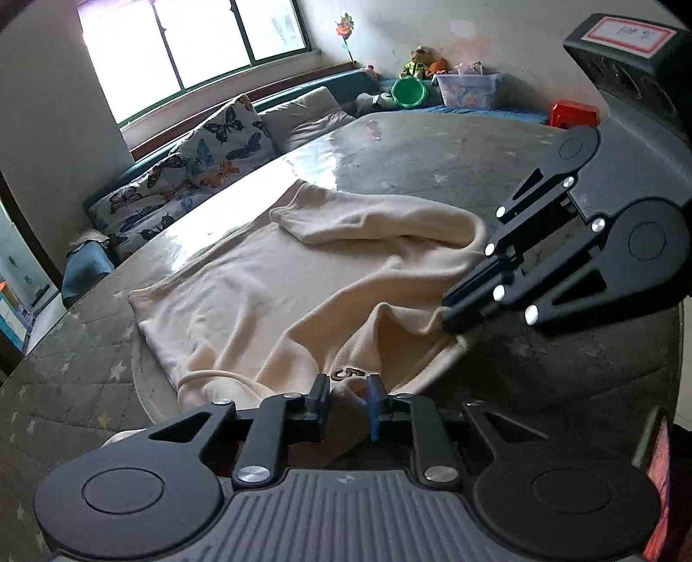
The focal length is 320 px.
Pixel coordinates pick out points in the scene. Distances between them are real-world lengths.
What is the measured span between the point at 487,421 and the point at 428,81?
2421 millimetres

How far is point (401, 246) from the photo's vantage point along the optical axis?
0.913 feet

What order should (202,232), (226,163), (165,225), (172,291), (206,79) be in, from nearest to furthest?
1. (172,291)
2. (202,232)
3. (165,225)
4. (226,163)
5. (206,79)

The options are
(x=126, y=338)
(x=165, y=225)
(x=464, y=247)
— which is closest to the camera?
(x=464, y=247)

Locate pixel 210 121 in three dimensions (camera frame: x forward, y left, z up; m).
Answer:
(1.517, 0.789, 1.059)

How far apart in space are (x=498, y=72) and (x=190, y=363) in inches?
92.47

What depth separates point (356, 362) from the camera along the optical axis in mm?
176

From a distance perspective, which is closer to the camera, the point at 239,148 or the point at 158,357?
the point at 158,357

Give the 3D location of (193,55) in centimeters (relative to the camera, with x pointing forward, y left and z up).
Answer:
(185.9, 129.1, 210.7)

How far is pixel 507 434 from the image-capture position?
0.254 ft

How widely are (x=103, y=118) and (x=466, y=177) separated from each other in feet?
6.618

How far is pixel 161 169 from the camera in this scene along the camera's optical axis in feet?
4.692

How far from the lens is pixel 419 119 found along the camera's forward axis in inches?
23.81

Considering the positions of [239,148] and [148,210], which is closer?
[148,210]

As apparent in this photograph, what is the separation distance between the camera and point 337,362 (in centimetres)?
18.1

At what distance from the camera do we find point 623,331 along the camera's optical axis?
16.2 cm

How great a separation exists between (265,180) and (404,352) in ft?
1.509

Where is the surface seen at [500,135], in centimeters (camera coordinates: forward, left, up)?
(45.5, -26.5, 29.4)

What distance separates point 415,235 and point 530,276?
0.149 m

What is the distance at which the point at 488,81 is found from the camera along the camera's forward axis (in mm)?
1455

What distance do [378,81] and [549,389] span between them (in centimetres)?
281.7

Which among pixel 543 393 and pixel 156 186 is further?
pixel 156 186

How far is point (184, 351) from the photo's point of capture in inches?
10.10
